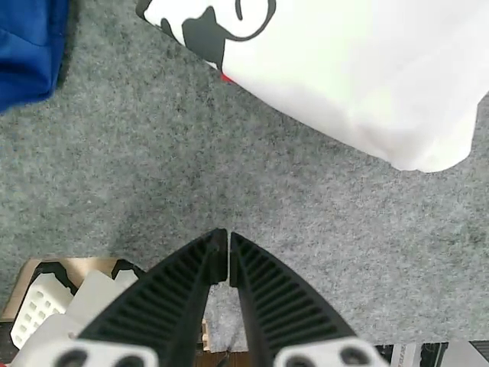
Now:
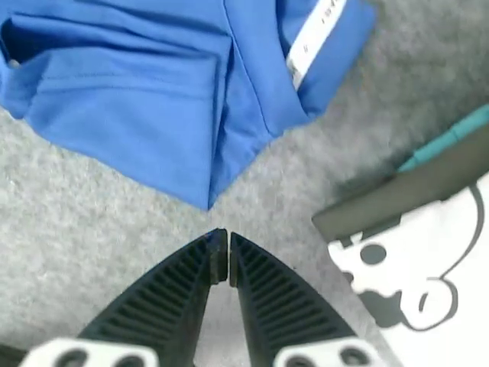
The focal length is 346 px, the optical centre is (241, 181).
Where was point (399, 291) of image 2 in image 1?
[210, 7]
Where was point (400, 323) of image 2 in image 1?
[227, 42]
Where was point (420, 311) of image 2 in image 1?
[240, 19]
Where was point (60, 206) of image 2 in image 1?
out of view
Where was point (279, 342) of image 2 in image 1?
on the gripper
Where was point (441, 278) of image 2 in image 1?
out of view
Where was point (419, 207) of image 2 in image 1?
out of view
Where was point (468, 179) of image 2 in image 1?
out of view
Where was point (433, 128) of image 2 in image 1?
out of view
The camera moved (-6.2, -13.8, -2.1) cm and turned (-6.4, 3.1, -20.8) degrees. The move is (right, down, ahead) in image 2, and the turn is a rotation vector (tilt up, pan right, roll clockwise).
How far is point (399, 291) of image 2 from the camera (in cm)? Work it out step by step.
Same point in image 1: (210, 7)
Lens distortion: small
With the camera's turn undone = (210, 7) rotated by (6.4, -3.1, 20.8) degrees = (264, -47)
Parallax in y = -47 - 291 = -338 px
Pixels from centre = -47 - 181 = -228 px
Depth = (focal length * move down - pixels from centre * move ahead) / parallax = (346 * (-13.8) - (-228) * (-2.1)) / (-338) = (-4774.8 - 478.8) / (-338) = -5253.6 / (-338) = 15.5 cm
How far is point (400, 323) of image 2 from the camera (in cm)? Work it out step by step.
Same point in image 1: (227, 42)
Lens distortion: small
With the camera's turn undone = (227, 42) rotated by (6.4, -3.1, 20.8) degrees = (268, -3)
Parallax in y = -3 - 323 = -326 px
Pixels from centre = -3 - 181 = -184 px
Depth = (focal length * move down - pixels from centre * move ahead) / parallax = (346 * (-13.8) - (-184) * (-2.1)) / (-326) = (-4774.8 - 386.4) / (-326) = -5161.2 / (-326) = 15.8 cm
